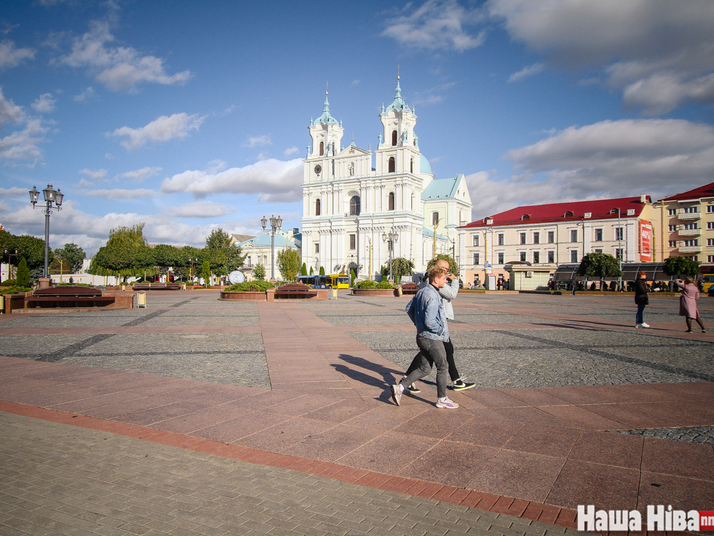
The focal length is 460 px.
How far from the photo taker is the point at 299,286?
95.4 feet

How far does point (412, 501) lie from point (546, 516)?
35.6 inches

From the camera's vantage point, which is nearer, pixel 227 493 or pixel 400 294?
pixel 227 493

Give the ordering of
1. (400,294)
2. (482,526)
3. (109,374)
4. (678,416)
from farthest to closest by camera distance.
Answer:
(400,294), (109,374), (678,416), (482,526)

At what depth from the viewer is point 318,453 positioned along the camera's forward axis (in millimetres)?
4124

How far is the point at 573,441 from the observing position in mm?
4435

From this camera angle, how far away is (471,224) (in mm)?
76293

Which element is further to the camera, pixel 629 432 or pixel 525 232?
pixel 525 232

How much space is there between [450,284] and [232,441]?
3197 mm

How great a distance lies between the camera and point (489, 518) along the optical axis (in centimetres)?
311

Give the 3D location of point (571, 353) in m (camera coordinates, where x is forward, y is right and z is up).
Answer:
(9.31, 4.29, -1.72)

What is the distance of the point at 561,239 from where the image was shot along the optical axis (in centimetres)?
6945

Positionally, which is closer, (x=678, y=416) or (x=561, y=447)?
(x=561, y=447)

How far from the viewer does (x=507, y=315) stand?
723 inches

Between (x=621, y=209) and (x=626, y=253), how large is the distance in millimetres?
6671

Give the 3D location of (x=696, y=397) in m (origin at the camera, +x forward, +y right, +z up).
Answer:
(6.00, 4.34, -1.66)

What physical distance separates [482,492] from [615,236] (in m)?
71.6

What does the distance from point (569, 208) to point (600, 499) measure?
75683 mm

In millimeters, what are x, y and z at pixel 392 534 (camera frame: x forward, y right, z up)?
(2881, 219, -1675)

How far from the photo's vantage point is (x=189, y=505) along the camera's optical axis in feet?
10.4

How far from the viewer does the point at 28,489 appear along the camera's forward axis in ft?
11.0

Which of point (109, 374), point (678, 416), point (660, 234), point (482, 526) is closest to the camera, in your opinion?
point (482, 526)

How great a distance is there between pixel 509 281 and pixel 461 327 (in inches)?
1836
